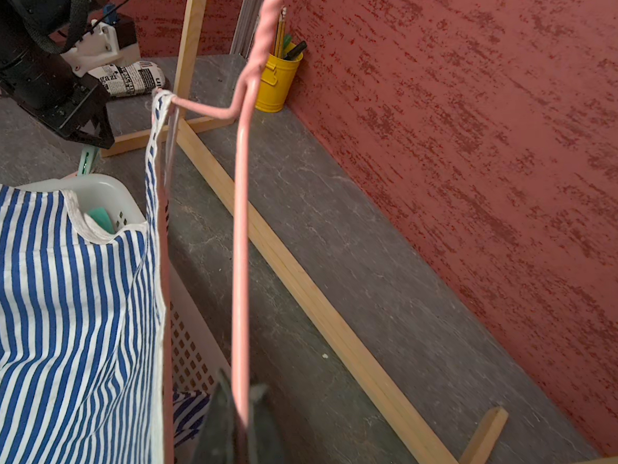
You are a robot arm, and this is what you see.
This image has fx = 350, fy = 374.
1. Which one's nearer, point (430, 446) or point (336, 72)?
[a] point (430, 446) [b] point (336, 72)
a
2. Depth reading at point (384, 273)?
[a] 0.316 m [b] 0.615 m
b
3. Find the depth of point (383, 195).
[a] 0.396 m [b] 0.716 m [c] 1.294 m [d] 0.219 m
b
4. How far is point (617, 71) away from point (336, 72)?
[a] 0.227 m [b] 0.129 m [c] 0.708 m [d] 0.401 m
d
5. Tell me how far into the scene point (29, 179) sits, measured from the camera.
[a] 0.243 m [b] 0.419 m
b
6. Depth estimate for point (29, 141), please.
[a] 0.170 m [b] 0.105 m [c] 0.450 m [d] 0.277 m
c
7. 0.7 m — is point (617, 71) closer than that to the camera?
[a] No [b] Yes
b
